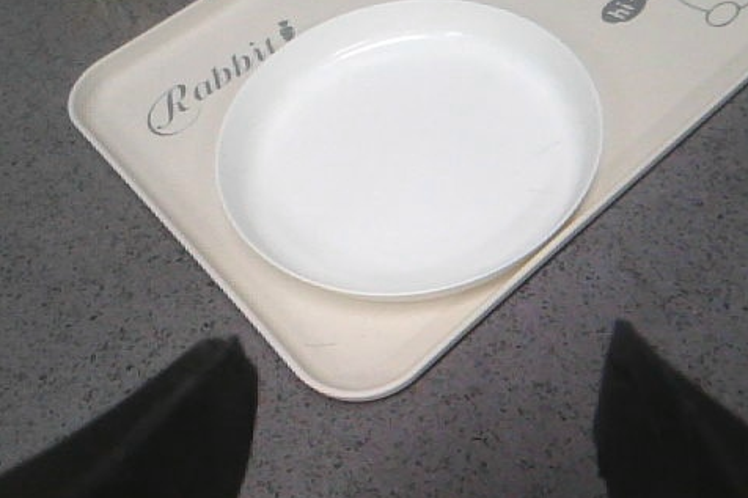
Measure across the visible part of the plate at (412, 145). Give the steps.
Actual size ≈ 18.2 cm
Edges: (217, 150), (601, 150)
Apparent size = 601 - 217 = 384 px
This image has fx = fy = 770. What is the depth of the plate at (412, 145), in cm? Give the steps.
Depth = focal length * actual size / apparent size = 770 * 18.2 / 384 = 36.5 cm
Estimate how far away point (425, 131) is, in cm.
38.4
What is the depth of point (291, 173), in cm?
37.8
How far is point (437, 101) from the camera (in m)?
0.394
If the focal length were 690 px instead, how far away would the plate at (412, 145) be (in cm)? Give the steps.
Depth = focal length * actual size / apparent size = 690 * 18.2 / 384 = 32.7 cm
